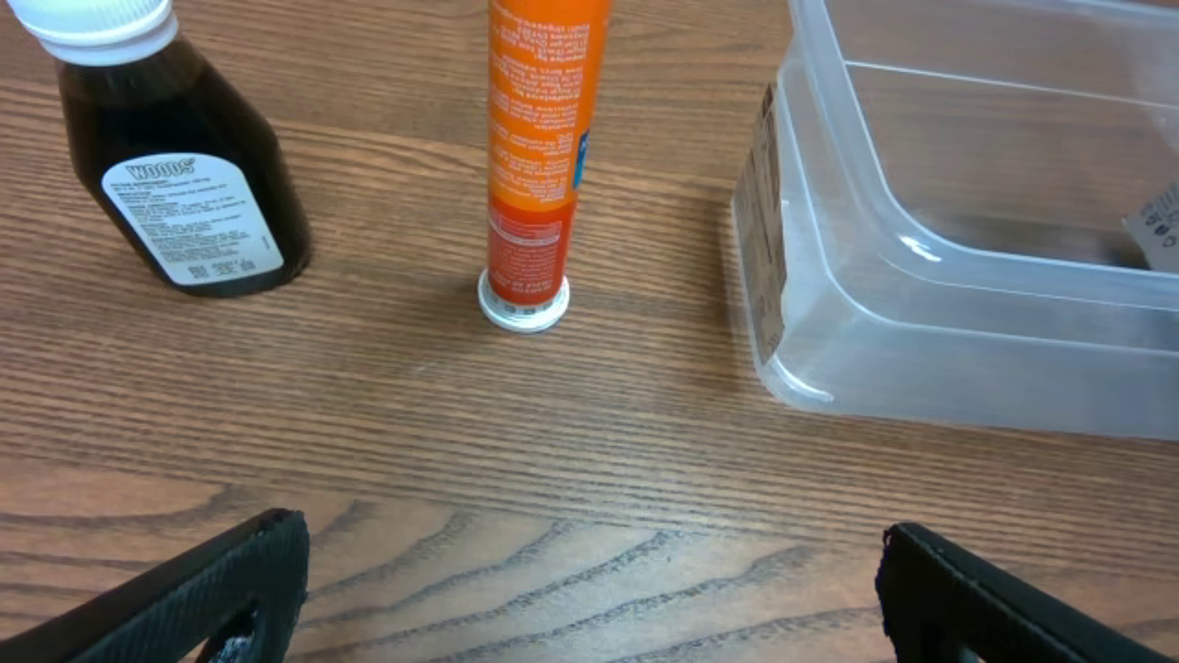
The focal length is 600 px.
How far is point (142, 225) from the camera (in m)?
0.174
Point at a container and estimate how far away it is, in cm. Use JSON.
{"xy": [960, 297], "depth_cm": 15.3}
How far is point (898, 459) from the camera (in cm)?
21.6
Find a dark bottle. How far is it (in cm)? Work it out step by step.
Position in the image: (174, 146)
Edges: (89, 188), (225, 81)
Size in the image = √((225 − 89)² + (188 − 81)²) = 173 px
Real size ≈ 4.7 cm
Depth = focal length × real size ÷ size in the image = 600 × 4.7 ÷ 173 = 16.3 cm
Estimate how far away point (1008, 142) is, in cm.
27.5
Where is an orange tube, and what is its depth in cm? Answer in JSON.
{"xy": [546, 48], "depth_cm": 12.6}
